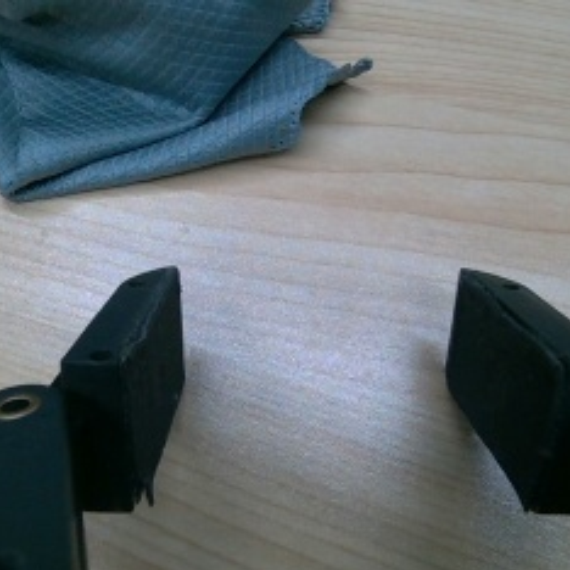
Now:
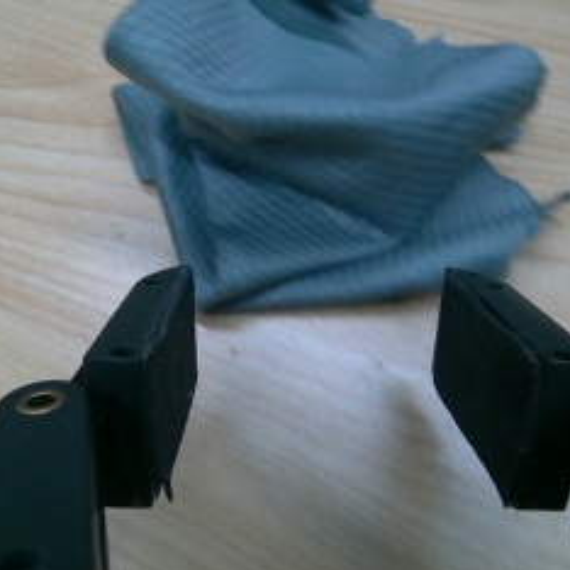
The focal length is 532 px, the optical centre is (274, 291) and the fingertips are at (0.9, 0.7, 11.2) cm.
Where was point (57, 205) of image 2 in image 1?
out of view
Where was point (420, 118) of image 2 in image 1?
out of view
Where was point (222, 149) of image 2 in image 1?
[22, 43]
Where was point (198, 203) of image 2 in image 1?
[5, 99]
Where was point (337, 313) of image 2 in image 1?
[143, 186]
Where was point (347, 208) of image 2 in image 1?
[151, 91]
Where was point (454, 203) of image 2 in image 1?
[257, 80]
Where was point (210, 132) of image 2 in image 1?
[1, 22]
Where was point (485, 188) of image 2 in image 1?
[292, 67]
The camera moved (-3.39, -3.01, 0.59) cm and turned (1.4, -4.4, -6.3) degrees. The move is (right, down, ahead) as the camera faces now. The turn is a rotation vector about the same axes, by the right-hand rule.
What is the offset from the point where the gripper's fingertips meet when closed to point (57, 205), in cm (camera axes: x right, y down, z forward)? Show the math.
In image 1: out of view, so can't triangulate
Depth by eye: about 14.6 cm
Right of the camera = (x - centre x) * depth / focal length = (57 - 274) * 14.6 / 532 = -6.0 cm
Down from the camera = (y - centre y) * depth / focal length = (205 - 291) * 14.6 / 532 = -2.4 cm
From the fingertips = (right, down, depth) - fingertips = (-6.0, -2.4, 14.6) - (0.9, 0.7, 11.2) = (-6.9, -3.1, 3.4) cm
Would closing now pinch that exact spot? no
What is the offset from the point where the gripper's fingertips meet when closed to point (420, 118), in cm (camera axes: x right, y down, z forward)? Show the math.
In image 1: out of view, so can't triangulate
Depth by eye: about 11.8 cm
Right of the camera = (x - centre x) * depth / focal length = (420 - 274) * 11.8 / 532 = 3.2 cm
Down from the camera = (y - centre y) * depth / focal length = (118 - 291) * 11.8 / 532 = -3.8 cm
From the fingertips = (right, down, depth) - fingertips = (3.2, -3.8, 11.8) - (0.9, 0.7, 11.2) = (2.3, -4.5, 0.6) cm
Would closing now pinch that exact spot? no
